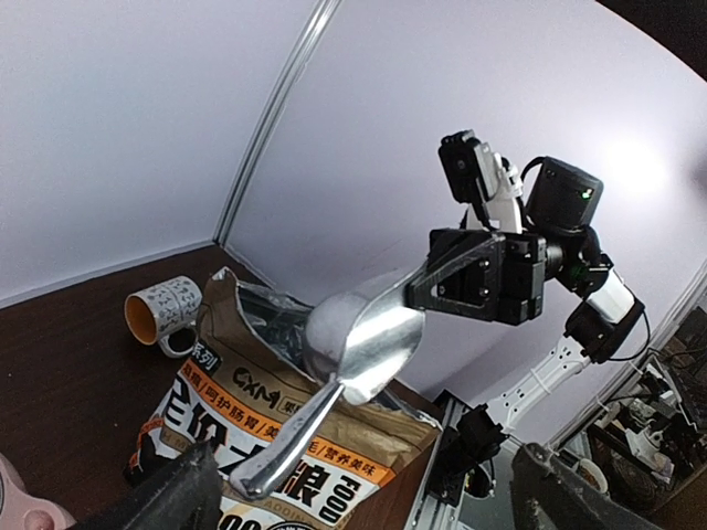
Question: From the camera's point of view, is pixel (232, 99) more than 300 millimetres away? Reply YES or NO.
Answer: YES

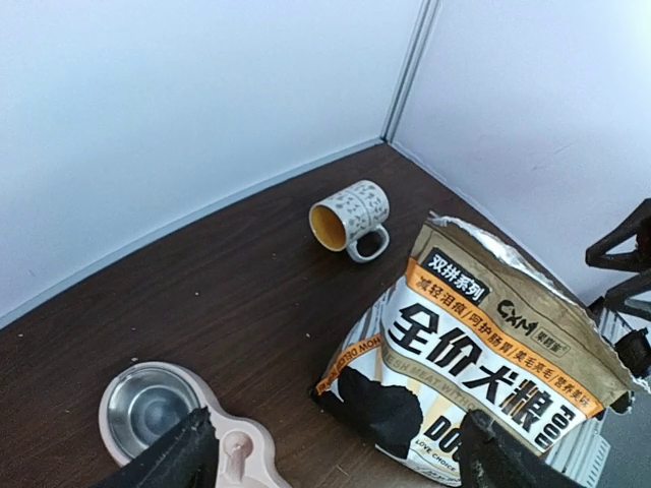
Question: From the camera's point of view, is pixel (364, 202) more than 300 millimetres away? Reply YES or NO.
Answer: YES

